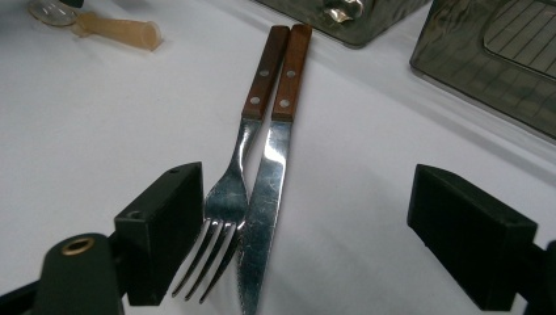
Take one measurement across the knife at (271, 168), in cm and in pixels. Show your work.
Actual span ≈ 1.3 cm
Opposite edges: (260, 166), (285, 172)
Span in pixels = √((285 - 260)² + (172 - 166)²) = 26 px
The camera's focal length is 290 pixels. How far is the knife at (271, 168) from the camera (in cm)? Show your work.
Depth = focal length × actual span / span in pixels = 290 × 1.3 / 26 = 14.5 cm
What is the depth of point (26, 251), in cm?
13.3
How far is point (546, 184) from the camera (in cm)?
14.4
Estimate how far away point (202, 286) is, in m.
0.120
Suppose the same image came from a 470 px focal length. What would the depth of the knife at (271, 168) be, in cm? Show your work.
Depth = focal length × actual span / span in pixels = 470 × 1.3 / 26 = 23.5 cm
